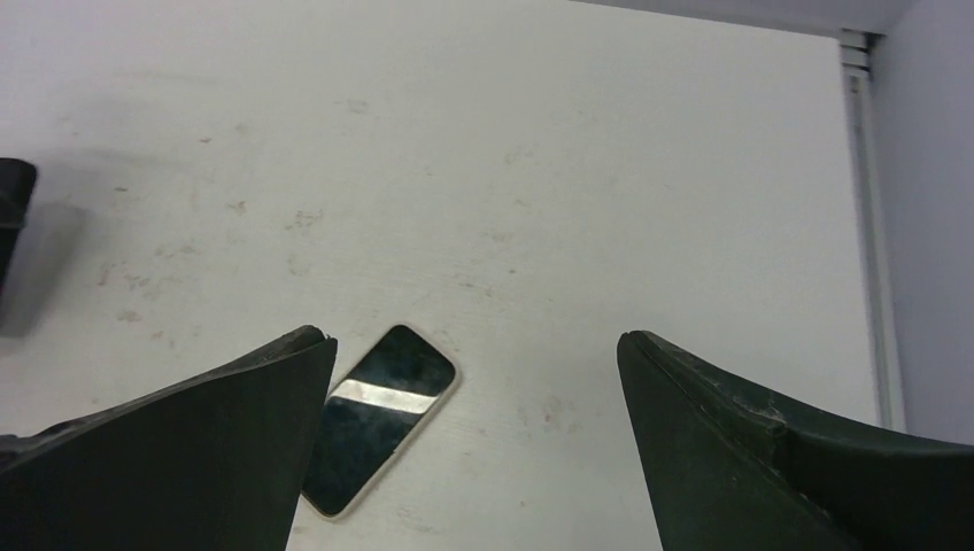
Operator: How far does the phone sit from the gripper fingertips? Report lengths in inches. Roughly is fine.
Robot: 11
